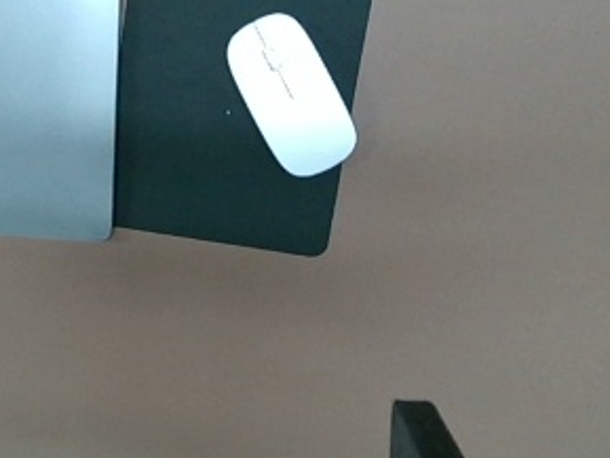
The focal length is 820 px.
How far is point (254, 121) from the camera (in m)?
0.57
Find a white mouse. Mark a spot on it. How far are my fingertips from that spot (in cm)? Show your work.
Where the fingertips would meet: pixel (151, 419), depth ≈ 16.4 cm
White mouse: pixel (288, 89), depth ≈ 53.1 cm
Ahead = object depth - fingertip depth = 53.1 - 16.4 = 36.7 cm
Right of the fingertips ≈ 6.5 cm
Down from the fingertips ≈ -7.6 cm
Straight-line distance = √(ahead² + right² + down²) = √(36.7² + 6.5² + (-7.6)²) = 38.0 cm
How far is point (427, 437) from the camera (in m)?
0.13
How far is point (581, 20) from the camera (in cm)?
54.6
